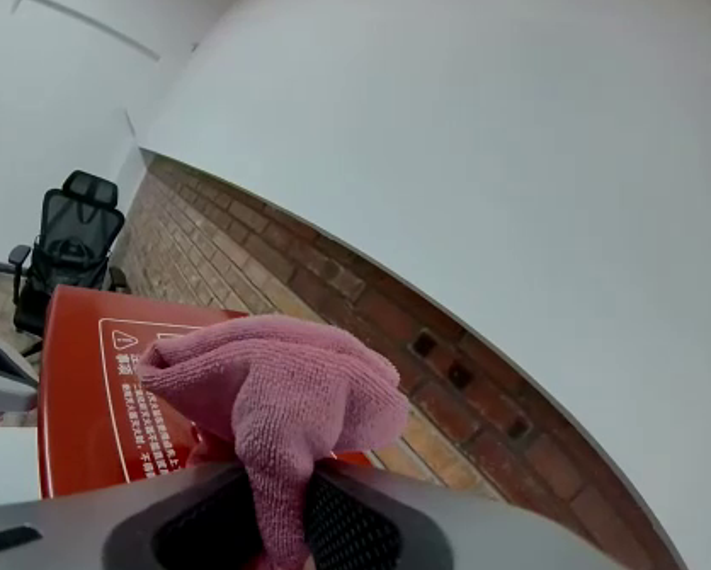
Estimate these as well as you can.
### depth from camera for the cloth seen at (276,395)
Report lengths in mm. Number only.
72

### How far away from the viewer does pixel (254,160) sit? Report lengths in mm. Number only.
562

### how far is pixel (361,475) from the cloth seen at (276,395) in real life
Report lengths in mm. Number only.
39

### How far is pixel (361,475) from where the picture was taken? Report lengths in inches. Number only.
2.8

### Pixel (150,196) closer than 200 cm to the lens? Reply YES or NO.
YES

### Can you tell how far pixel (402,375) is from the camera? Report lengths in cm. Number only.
43.7

